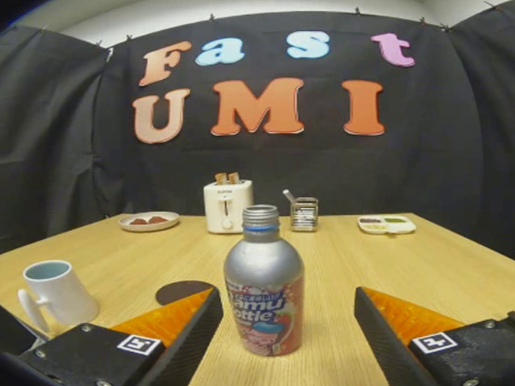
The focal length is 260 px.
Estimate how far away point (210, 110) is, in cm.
96.8
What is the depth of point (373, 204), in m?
0.950
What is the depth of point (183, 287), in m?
0.370
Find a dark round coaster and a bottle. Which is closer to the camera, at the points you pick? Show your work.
Dark round coaster: at (184, 289), depth ≈ 36.5 cm
Bottle: at (265, 270), depth ≈ 19.4 cm
Comparison: 19.4 < 36.5
Closer to the camera: bottle
